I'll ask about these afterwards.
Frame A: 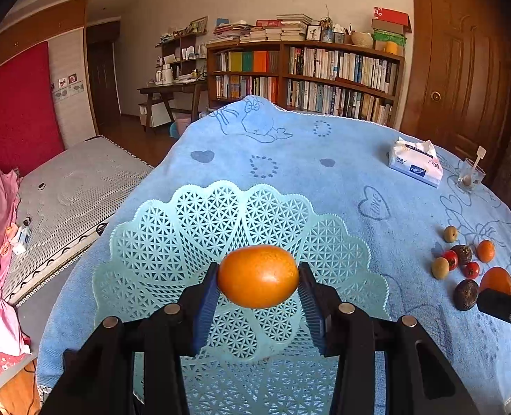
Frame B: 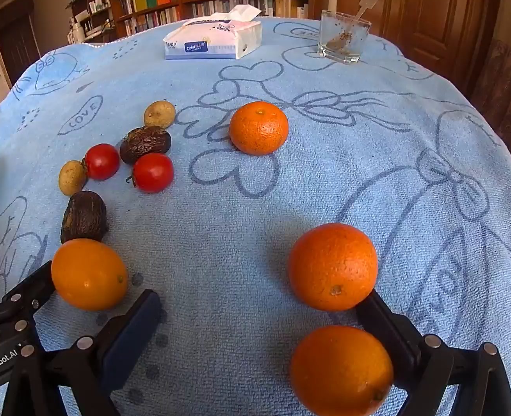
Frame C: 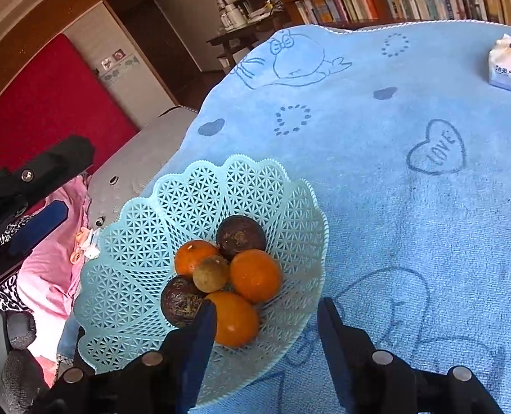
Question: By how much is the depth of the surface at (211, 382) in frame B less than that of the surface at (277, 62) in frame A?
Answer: 128.1 cm

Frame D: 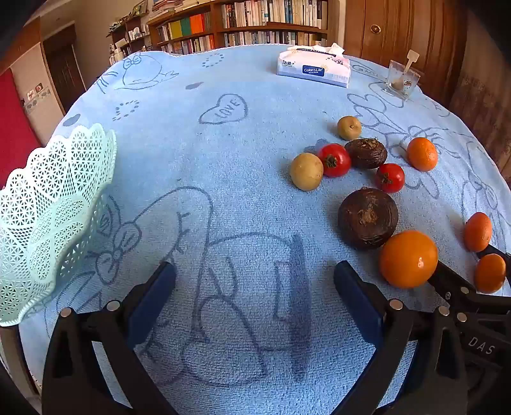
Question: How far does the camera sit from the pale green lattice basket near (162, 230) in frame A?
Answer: 18.1 cm

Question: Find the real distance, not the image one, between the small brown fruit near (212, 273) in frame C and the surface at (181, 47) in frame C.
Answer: 583.7 cm

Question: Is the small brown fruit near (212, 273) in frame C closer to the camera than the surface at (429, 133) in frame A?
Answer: yes

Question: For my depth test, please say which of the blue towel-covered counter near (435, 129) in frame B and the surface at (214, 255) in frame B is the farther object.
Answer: the blue towel-covered counter near (435, 129) in frame B

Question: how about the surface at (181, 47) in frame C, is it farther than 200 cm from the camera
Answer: yes

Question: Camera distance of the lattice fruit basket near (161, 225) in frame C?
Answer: 27.0 cm

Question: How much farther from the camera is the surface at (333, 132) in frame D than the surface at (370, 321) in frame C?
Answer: 3.7 cm

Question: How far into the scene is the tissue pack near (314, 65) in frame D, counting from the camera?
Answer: 25.2 cm

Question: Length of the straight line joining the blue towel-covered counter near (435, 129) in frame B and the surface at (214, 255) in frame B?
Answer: 23.1 cm

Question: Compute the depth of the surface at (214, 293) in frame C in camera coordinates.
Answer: 18.3 cm

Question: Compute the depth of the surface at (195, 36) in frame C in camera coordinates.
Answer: 398.6 cm

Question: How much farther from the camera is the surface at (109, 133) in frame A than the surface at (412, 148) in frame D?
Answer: 287.3 cm

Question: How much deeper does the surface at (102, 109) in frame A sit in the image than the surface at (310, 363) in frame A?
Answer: 365.7 cm

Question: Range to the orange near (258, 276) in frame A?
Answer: 9.8 cm

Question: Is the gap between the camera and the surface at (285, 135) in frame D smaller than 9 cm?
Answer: no

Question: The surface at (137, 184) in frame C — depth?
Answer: 144.4 cm

